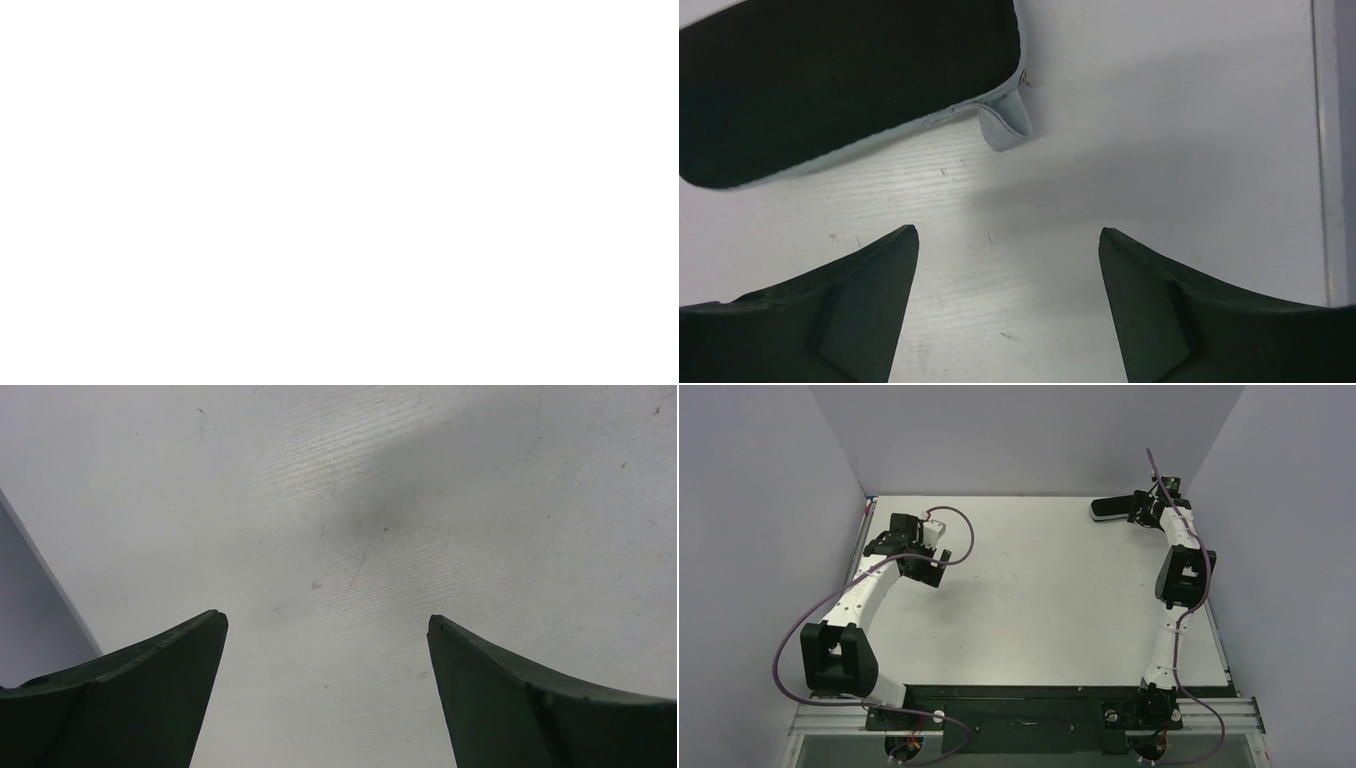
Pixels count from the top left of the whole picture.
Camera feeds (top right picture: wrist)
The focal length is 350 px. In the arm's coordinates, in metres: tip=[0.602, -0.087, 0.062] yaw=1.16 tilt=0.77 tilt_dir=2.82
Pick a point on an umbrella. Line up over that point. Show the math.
Umbrella: pixel (839, 80)
Going straight down, the gripper lands at: (1016, 213)
Offset right in the image: about -0.073 m
Offset up in the image: about 0.065 m
Image right, in the arm's axes = (cos(yaw), sin(yaw)) = (cos(1.16), sin(1.16)) = (0.399, 0.917)
Image up, in the arm's axes = (-sin(yaw), cos(yaw)) = (-0.917, 0.399)
Move = offset right * image right + offset up * image up = -0.073 * (0.399, 0.917) + 0.065 * (-0.917, 0.399) = (-0.089, -0.041) m
Goal = tip + move = (0.602, -0.087) + (-0.089, -0.041) = (0.513, -0.128) m
Distance to move = sqrt((-0.089)^2 + (-0.041)^2) = 0.098 m
Lined up already (within 0.02 m)? 0.098 >= 0.02, so no
